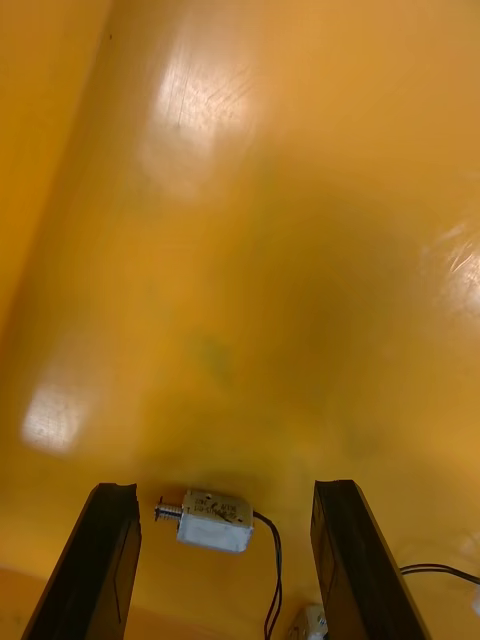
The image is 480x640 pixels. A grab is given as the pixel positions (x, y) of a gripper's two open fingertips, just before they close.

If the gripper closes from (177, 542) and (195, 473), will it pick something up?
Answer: Yes

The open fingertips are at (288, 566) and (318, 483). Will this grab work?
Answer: No

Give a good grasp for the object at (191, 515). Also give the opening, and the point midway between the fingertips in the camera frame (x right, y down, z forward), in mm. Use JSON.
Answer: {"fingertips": [[193, 553], [216, 467]], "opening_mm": 34, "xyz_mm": [-8, 62, 120]}

